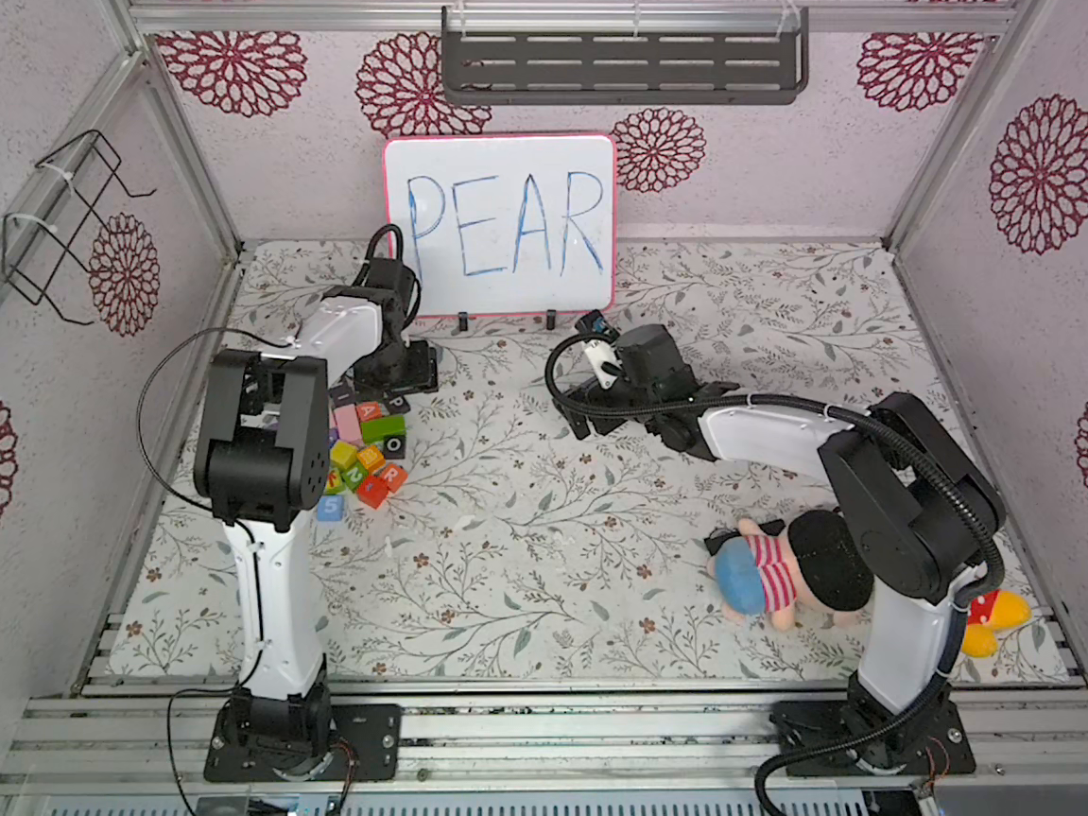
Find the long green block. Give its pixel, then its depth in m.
(374, 430), 0.995 m
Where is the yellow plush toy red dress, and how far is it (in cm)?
(992, 612), 79.4 cm
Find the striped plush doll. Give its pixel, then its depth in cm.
(803, 569), 80.6 cm
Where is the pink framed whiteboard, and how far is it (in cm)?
(492, 226), 107.0 cm
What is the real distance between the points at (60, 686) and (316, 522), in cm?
33.6
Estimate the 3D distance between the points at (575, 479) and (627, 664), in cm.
23.4
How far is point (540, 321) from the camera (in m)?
1.125
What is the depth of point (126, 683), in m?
0.820
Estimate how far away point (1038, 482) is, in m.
0.950
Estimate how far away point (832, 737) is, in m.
0.751
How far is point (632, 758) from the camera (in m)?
0.751
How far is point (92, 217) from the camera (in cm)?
82.7
